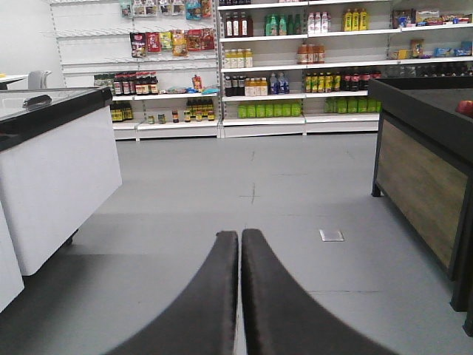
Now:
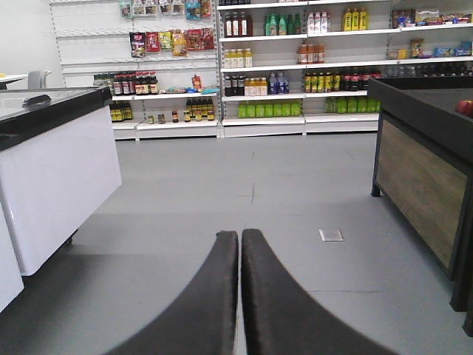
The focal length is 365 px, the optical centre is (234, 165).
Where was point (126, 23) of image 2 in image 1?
[126, 23]
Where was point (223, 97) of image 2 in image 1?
[223, 98]
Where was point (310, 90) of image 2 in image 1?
[311, 90]
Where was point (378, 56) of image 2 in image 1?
[379, 56]
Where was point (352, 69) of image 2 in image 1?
[353, 70]
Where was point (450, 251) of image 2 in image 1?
[450, 251]
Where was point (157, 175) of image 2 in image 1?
[157, 175]
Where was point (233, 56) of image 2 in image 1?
[233, 56]
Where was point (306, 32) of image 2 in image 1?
[306, 33]
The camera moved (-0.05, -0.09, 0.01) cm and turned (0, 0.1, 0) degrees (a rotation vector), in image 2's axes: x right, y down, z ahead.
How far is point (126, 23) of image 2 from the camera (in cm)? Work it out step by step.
Same point in image 1: (126, 23)
Lens distortion: small
With the camera's turn undone = (126, 23) rotated by (0, -0.1, 0) degrees = (125, 23)
Shift in x = 125 - 126 = -1 px, too small to triangulate
Depth by eye ≈ 406.8 cm
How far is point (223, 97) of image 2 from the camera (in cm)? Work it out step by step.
Same point in image 1: (223, 98)
Lens distortion: small
With the camera's turn undone = (223, 98) rotated by (0, -0.1, 0) degrees = (222, 98)
Shift in x = 222 - 223 = -1 px, too small to triangulate
Depth by eye ≈ 399.2 cm
